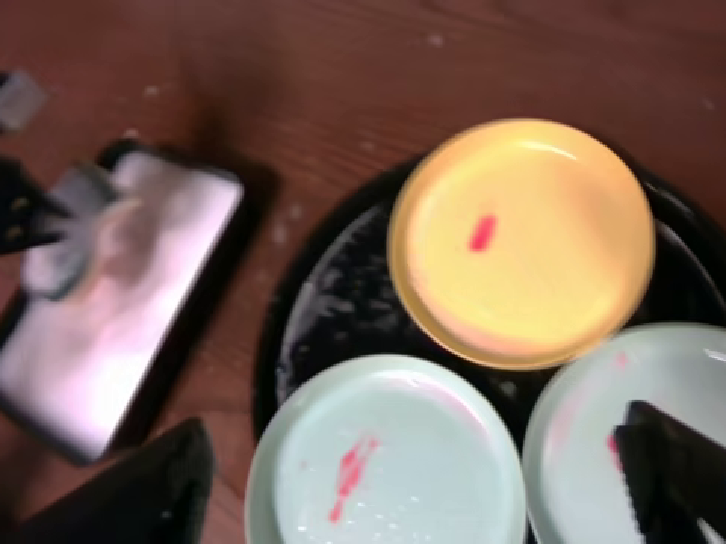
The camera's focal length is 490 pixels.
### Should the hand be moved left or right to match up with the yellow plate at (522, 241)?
right

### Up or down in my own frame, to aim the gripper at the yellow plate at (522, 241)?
down

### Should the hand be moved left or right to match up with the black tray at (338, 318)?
left

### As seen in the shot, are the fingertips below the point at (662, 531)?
no

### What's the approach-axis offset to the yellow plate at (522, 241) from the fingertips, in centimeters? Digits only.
27.2

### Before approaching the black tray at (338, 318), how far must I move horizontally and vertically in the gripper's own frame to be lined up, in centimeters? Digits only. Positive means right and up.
[-5.4, -12.9]

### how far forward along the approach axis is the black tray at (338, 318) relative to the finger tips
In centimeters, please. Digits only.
27.3

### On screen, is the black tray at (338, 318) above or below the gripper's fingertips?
above

